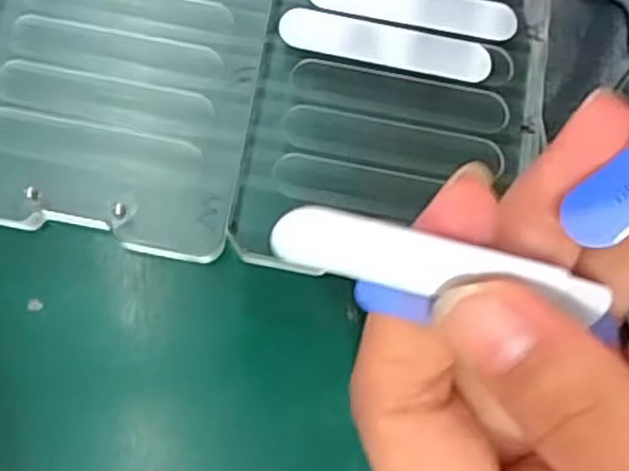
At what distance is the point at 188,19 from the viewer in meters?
0.177

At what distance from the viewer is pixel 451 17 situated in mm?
183

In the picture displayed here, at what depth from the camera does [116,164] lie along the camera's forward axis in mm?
169

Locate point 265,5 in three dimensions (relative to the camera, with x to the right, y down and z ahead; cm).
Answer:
(-1.2, -5.6, 17.9)

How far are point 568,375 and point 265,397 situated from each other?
7.9cm

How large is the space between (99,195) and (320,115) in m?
0.055

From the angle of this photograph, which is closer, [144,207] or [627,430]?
[627,430]

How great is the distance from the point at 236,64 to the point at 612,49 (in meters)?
0.238

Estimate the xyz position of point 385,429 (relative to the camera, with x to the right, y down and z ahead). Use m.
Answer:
(0.011, 0.031, 0.126)

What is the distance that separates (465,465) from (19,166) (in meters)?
0.112

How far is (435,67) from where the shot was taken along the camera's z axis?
0.181 m

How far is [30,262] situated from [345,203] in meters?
0.075

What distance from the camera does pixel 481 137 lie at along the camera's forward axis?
18.0cm

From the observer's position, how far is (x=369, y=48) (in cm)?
17.9

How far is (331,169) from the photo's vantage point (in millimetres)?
176

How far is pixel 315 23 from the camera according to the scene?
0.585ft

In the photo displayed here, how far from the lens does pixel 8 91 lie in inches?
6.62

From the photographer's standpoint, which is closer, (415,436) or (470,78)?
(415,436)

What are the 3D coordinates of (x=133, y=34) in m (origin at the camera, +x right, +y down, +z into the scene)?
(-0.044, -0.049, 0.175)

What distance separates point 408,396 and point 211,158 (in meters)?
0.074

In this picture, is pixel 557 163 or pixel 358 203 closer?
pixel 557 163
